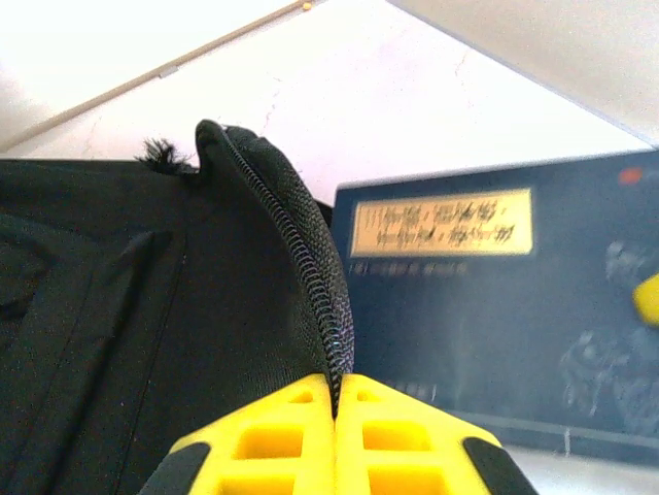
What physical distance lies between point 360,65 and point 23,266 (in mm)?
414

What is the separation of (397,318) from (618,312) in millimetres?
95

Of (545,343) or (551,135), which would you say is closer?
(545,343)

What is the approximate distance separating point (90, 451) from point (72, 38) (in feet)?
1.215

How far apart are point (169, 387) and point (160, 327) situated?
44mm

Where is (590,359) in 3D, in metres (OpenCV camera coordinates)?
(0.109, 0.048, 0.168)

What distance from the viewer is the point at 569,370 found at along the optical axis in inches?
6.68

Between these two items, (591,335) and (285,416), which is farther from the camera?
(591,335)

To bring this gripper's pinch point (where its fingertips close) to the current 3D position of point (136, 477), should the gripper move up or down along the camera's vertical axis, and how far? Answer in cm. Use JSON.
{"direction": "down", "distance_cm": 9.9}

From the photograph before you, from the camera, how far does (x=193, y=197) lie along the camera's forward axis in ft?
1.079

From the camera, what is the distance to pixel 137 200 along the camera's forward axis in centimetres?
32.8

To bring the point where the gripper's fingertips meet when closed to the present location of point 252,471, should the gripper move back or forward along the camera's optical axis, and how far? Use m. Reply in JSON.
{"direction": "back", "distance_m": 0.035}

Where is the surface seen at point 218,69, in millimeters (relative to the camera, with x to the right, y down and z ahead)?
(-133, -209, 480)

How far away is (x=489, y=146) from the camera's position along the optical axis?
0.444m

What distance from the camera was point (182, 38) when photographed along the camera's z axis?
0.475 meters

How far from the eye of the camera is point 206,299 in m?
0.281

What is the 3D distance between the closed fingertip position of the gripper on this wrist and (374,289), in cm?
12.5

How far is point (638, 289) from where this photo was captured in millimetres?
167

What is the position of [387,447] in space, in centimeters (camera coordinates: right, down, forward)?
(1.0, 3.6, 7.3)

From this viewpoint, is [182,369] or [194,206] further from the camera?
[194,206]

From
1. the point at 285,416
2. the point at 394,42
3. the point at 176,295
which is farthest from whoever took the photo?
the point at 394,42

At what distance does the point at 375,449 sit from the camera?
0.238 feet

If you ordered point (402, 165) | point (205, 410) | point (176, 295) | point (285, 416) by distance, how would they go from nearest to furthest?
1. point (285, 416)
2. point (205, 410)
3. point (176, 295)
4. point (402, 165)

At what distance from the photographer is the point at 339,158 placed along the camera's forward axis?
0.418 metres

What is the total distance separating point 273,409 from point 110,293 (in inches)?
10.17

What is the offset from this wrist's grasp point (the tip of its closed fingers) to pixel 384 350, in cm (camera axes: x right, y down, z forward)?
(2.5, 1.7, 10.8)

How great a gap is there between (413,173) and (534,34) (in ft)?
1.091
